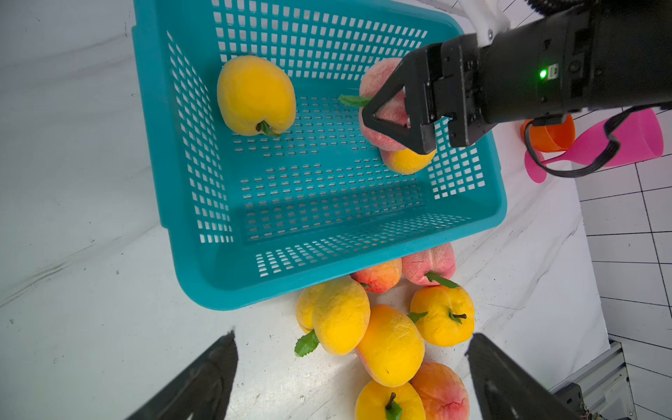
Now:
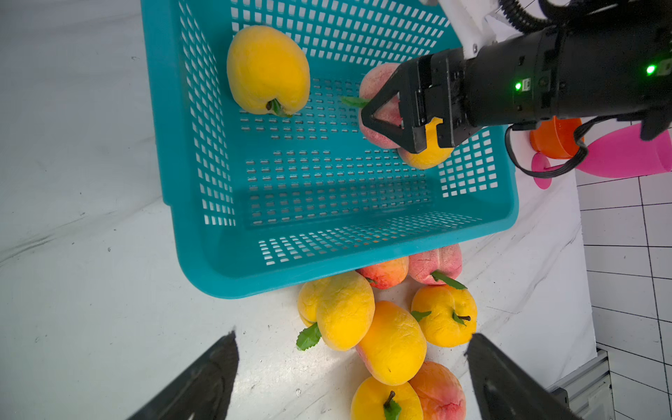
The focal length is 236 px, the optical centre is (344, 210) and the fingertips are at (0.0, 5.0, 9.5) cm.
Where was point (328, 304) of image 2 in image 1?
[323, 310]
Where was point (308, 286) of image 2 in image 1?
[304, 294]
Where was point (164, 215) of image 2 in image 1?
[165, 237]
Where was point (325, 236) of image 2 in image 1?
[319, 245]
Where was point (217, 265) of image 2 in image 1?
[213, 280]
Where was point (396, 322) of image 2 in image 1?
[392, 324]
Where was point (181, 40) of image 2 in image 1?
[171, 77]
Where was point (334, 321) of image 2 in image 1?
[330, 326]
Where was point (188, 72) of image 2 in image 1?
[180, 105]
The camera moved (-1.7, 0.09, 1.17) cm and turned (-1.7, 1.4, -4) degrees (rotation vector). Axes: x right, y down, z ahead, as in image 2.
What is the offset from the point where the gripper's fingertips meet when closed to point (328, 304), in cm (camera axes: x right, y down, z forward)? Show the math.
Match in image 1: (323, 310)
Lens distortion: small
Without the rotation = (323, 310) rotated by (1.7, -1.4, 4) degrees = (311, 300)
Shift in x = 311 - 328 = -17 px
Pixels from centre = 311 - 344 = -33 px
Depth = (focal length × move right - pixels from centre × move ahead) / shift = (236 × (-1.7) - (-33) × 1.17) / (-17) = (-401.2 - (-38.61)) / (-17) = -362.59 / (-17) = 21.3 cm
Right of the camera ≈ -1.5 cm
Down from the camera ≈ 8.0 cm
Offset = (right, down, depth) - fingertips = (-1.5, 8.0, 21.3) - (0.0, 5.0, 9.5) = (-1.5, 3.0, 11.8) cm
Would closing now pinch that exact spot? no
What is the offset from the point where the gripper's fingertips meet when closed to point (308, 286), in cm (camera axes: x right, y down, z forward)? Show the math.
Match in image 1: (304, 294)
Lens distortion: small
Without the rotation = (304, 294) rotated by (1.7, -1.4, 4) degrees = (293, 283)
Shift in x = 293 - 308 = -15 px
Pixels from centre = 293 - 344 = -51 px
Depth = (focal length × move right - pixels from centre × move ahead) / shift = (236 × (-1.7) - (-51) × 1.17) / (-15) = (-401.2 - (-59.67)) / (-15) = -341.53 / (-15) = 22.8 cm
Right of the camera ≈ -3.5 cm
Down from the camera ≈ 6.9 cm
Offset = (right, down, depth) - fingertips = (-3.5, 6.9, 22.8) - (0.0, 5.0, 9.5) = (-3.5, 1.9, 13.3) cm
Would closing now pinch that exact spot? no
